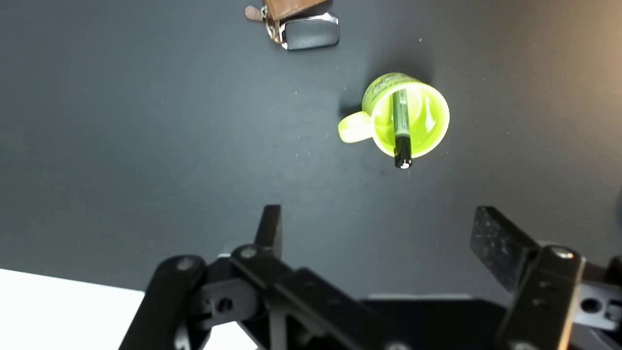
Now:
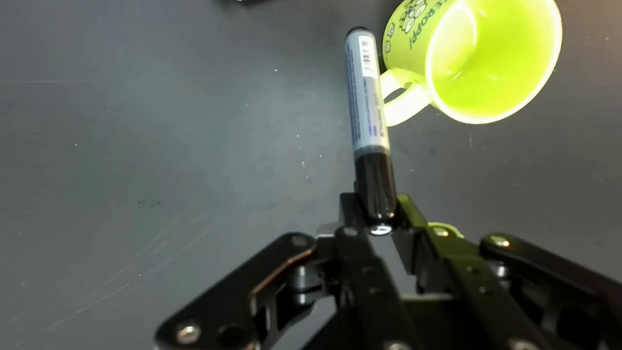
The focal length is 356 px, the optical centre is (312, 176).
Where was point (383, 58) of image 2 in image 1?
[362, 104]
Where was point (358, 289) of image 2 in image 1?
on the gripper
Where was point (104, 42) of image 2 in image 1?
[201, 49]
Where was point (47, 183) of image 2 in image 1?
[136, 120]
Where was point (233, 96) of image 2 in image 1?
[266, 101]
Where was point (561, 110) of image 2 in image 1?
[472, 170]
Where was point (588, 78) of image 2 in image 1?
[492, 154]
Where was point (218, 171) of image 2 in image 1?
[242, 144]
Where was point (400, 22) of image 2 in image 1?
[374, 87]
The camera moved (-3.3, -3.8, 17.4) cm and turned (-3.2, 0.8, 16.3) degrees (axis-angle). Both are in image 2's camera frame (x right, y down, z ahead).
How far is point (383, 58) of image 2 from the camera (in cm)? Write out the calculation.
Match in image 1: (362, 104)
Lens distortion: small
With the camera's turn undone = (362, 104) rotated by (3.2, -0.8, -16.3) degrees = (332, 73)
Shift in x = 332 - 383 = -51 px
Pixels from centre = 332 - 312 = 20 px
Depth = (focal length · move right - pixels from centre · move ahead) / shift = (356 · (-3.3) - 20 · 17.4) / (-51) = (-1174.8 - 348) / (-51) = -1522.8 / (-51) = 29.9 cm
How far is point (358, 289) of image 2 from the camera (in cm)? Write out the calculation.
Match in image 1: it moves with the camera, so can't triangulate
Depth by eye ≈ 9.0 cm
